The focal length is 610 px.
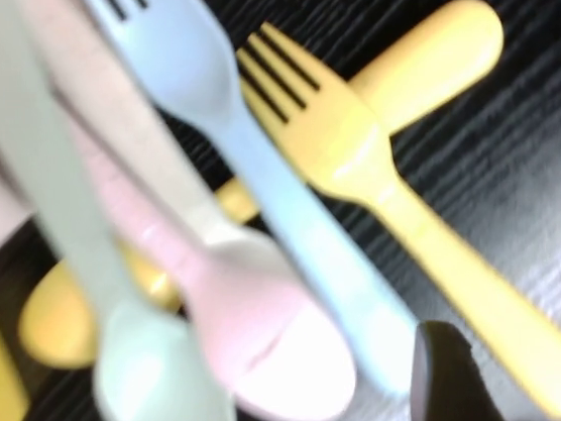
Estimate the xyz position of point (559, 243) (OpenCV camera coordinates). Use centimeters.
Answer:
(9.5, 1.1, 20.7)

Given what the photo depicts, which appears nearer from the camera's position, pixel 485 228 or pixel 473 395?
pixel 473 395

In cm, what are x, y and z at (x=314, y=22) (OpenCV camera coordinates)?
(1.0, -5.7, 18.7)

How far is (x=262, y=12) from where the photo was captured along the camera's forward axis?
184 millimetres

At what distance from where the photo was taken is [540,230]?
0.21 metres

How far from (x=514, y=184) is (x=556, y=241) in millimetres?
26

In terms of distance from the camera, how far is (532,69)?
7.68 inches

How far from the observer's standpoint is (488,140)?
0.20 meters

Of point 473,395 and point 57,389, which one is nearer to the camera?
point 473,395

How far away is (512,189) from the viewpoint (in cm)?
20.2

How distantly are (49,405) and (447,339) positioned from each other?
0.16m

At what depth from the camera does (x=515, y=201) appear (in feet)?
0.67

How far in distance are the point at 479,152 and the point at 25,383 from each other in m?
0.17

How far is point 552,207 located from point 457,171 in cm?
3.6

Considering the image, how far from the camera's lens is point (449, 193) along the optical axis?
0.20 m

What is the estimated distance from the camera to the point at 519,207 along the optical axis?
0.20 meters
